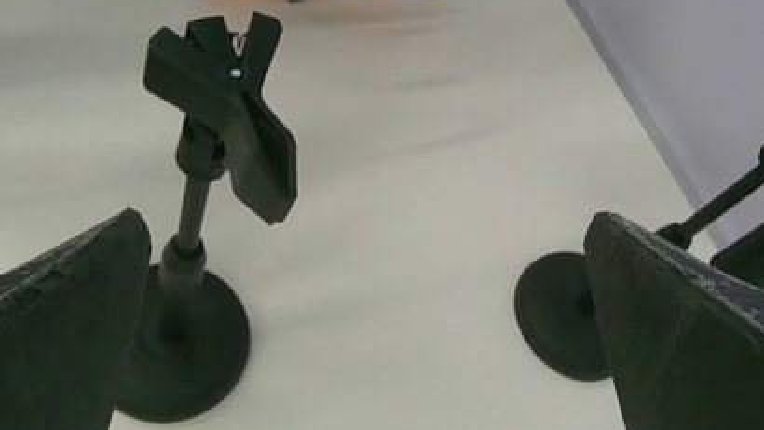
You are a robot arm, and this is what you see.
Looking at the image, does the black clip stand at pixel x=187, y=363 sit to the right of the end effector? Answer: No.
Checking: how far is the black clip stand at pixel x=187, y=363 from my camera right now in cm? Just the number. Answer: 48.7
